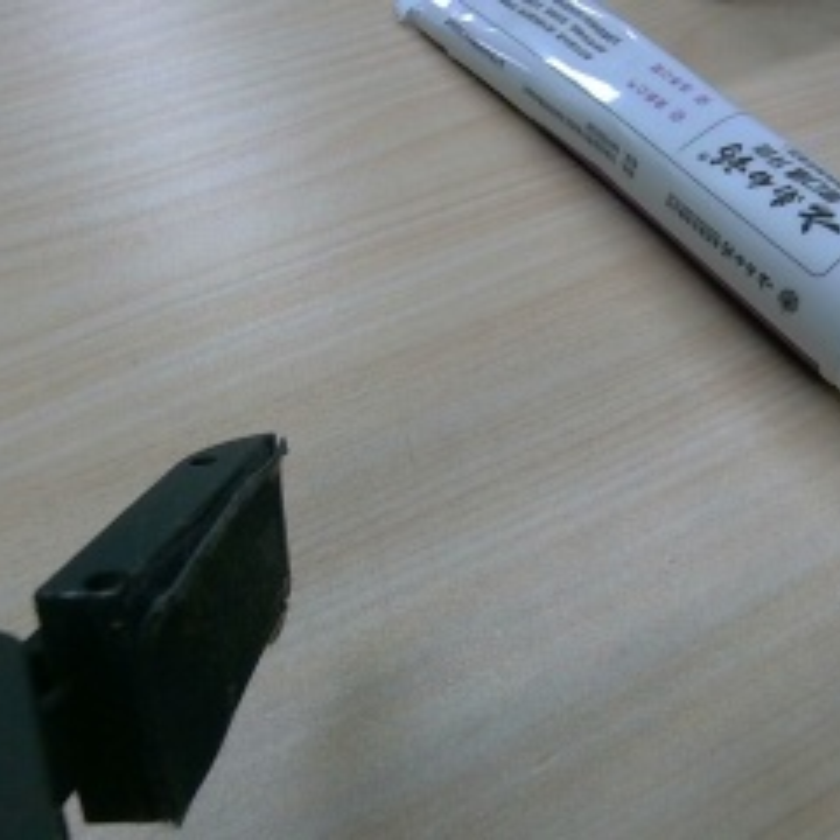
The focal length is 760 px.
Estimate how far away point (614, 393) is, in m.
0.155
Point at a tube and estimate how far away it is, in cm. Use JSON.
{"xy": [722, 183], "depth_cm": 15.6}
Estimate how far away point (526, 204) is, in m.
0.188
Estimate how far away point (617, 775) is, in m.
0.113
